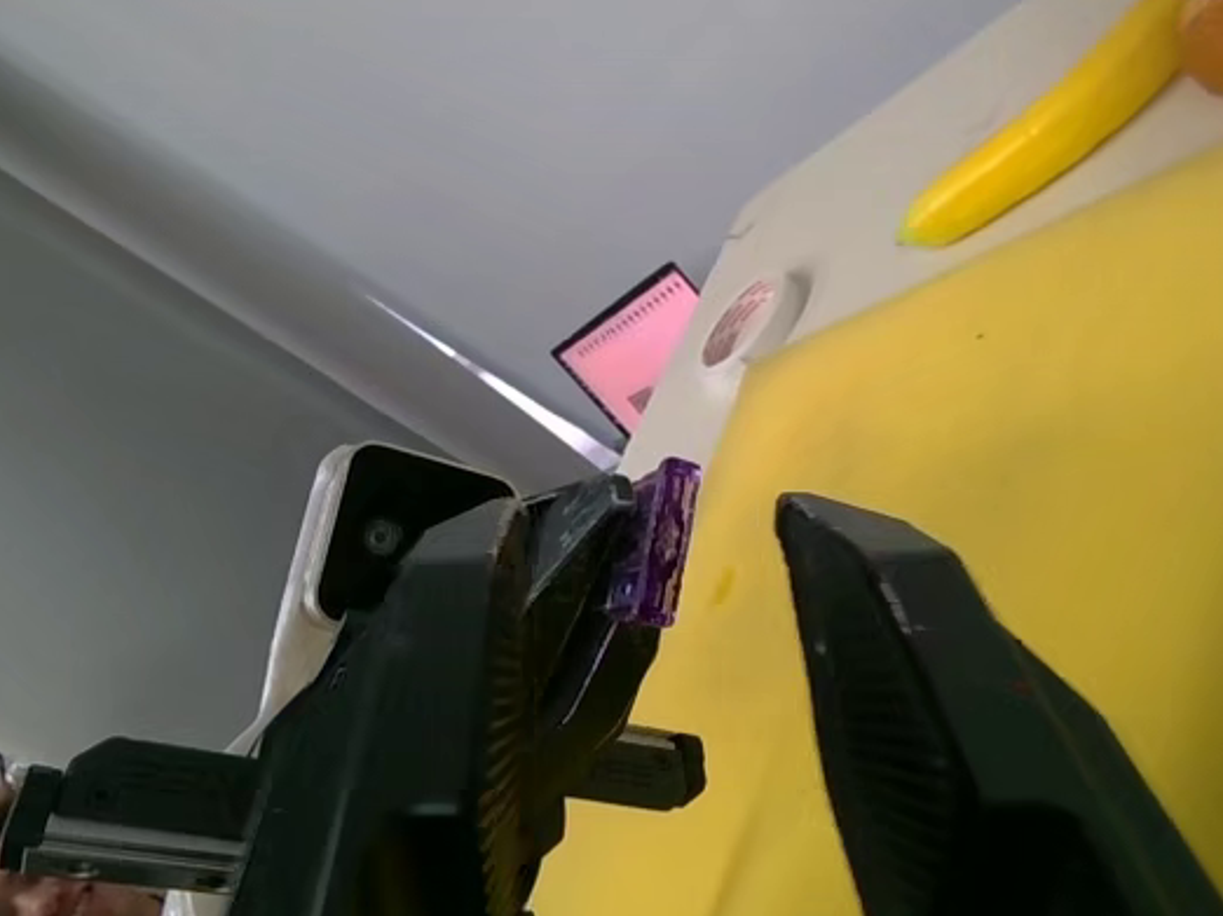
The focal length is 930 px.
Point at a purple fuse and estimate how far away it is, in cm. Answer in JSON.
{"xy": [652, 542], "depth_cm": 11.3}
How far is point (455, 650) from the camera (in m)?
0.068
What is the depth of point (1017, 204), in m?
0.489
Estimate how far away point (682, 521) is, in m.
0.114
